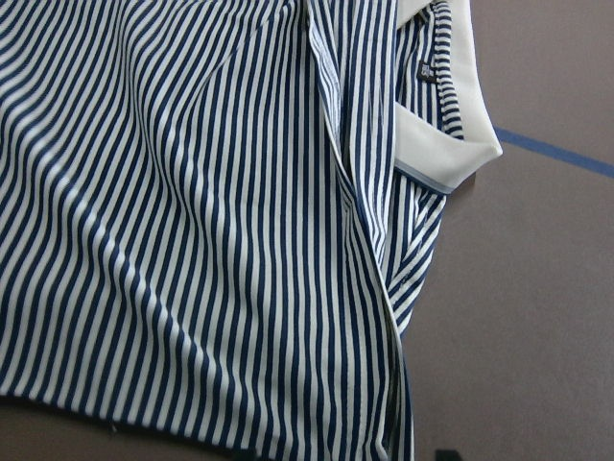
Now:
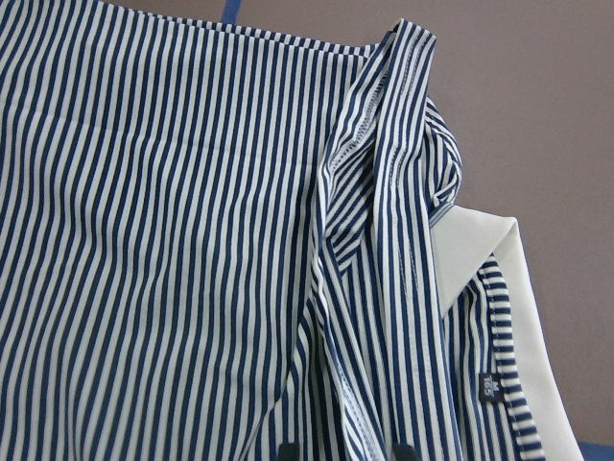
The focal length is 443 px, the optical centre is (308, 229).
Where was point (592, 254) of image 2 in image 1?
[528, 29]
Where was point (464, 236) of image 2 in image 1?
out of view
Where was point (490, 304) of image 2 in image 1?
[436, 23]
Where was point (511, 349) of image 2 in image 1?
[447, 53]
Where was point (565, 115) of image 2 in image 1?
out of view
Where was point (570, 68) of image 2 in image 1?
out of view
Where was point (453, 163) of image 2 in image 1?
out of view
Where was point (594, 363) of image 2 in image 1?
[515, 88]
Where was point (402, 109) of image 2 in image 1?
out of view
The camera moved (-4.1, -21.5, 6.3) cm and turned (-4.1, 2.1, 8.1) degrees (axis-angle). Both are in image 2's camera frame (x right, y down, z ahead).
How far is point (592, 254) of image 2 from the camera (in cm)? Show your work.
Match in image 1: (528, 29)
Lens distortion: small
Corrected for the turn = (528, 29) rotated by (4.1, -2.1, -8.1) degrees = (483, -36)
Shift in y = -36 - 254 = -290 px
Pixels from centre = -36 - 229 = -265 px
Depth = (focal length * move down - pixels from centre * move ahead) / shift = (443 * (-21.5) - (-265) * 6.3) / (-290) = (-9524.5 - (-1669.5)) / (-290) = -7855 / (-290) = 27.1 cm
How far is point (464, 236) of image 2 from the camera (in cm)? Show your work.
Match in image 1: out of view, so can't triangulate
Depth by eye ~ 24.6 cm
